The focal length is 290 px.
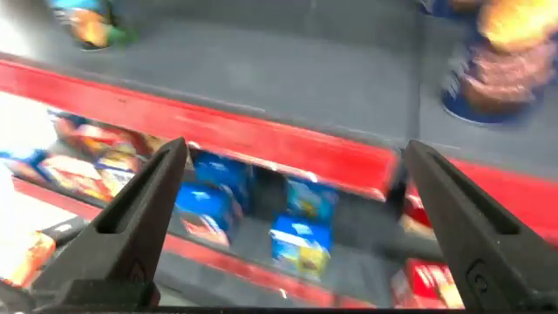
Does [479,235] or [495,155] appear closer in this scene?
[479,235]

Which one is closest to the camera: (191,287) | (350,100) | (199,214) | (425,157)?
(425,157)

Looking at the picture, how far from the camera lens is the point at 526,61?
0.612ft

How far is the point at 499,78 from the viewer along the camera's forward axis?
0.201m

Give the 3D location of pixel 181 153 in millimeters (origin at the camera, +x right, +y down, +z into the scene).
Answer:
(-38, -1, 116)

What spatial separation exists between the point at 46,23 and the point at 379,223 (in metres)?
0.658

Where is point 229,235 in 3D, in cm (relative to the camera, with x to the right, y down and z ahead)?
(-9.6, 16.6, 59.3)

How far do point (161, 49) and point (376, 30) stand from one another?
0.253 metres

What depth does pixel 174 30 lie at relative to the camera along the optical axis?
357 mm

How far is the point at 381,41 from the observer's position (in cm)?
32.6

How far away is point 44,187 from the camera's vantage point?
0.699 meters

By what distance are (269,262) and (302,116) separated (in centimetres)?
41.1

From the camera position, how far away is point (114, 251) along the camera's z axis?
7.0 cm

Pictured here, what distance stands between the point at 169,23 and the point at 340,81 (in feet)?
0.781

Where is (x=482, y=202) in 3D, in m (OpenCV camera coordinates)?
(0.063, 0.014, 0.087)

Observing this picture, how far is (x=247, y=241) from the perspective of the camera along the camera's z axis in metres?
0.608

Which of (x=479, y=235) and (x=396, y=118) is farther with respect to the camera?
(x=396, y=118)

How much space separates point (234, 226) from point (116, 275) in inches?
21.72

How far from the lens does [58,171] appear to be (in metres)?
0.627

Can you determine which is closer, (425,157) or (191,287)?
(425,157)

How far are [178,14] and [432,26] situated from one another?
0.323 metres

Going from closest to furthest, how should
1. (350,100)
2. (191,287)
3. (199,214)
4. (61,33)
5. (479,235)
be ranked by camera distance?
(479,235) → (350,100) → (61,33) → (199,214) → (191,287)

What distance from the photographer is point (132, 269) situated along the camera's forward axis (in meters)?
0.076
